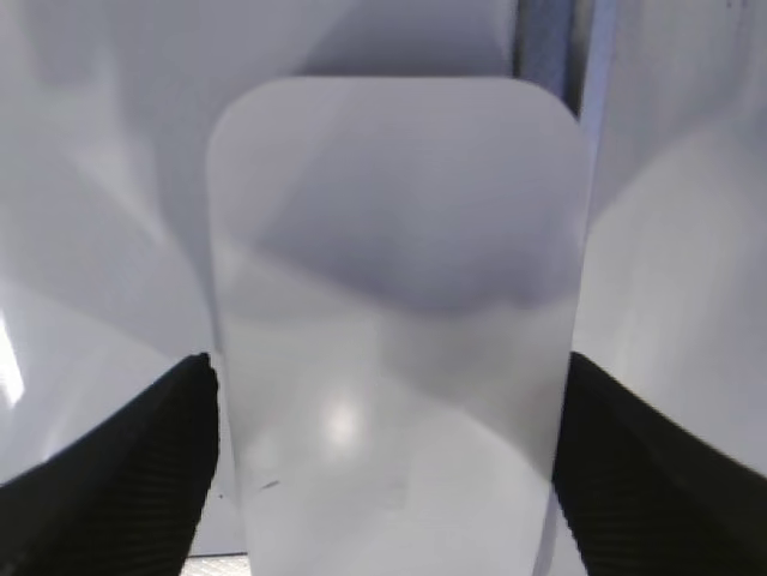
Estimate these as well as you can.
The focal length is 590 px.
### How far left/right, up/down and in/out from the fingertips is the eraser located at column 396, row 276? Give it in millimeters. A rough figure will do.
2 mm to the right / 31 mm up / 11 mm back

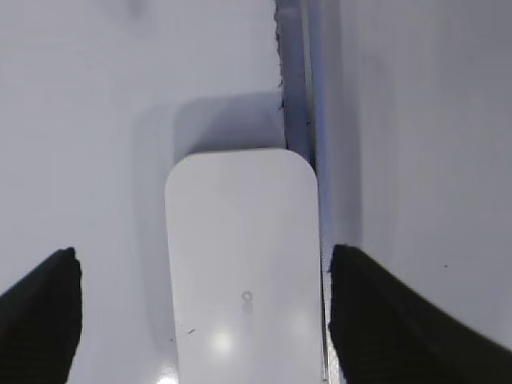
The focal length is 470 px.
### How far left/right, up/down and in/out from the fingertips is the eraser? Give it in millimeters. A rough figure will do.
18 mm to the right / 49 mm down / 63 mm forward

